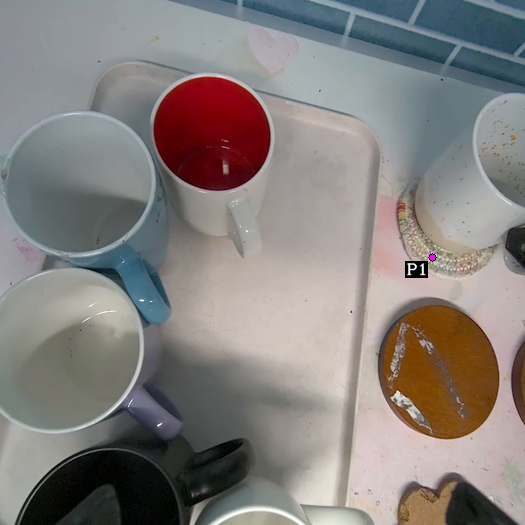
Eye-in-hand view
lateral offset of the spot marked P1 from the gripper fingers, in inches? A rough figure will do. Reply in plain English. Looks like 6 inches right.
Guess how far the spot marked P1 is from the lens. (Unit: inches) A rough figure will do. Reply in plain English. About 13 inches from the camera.
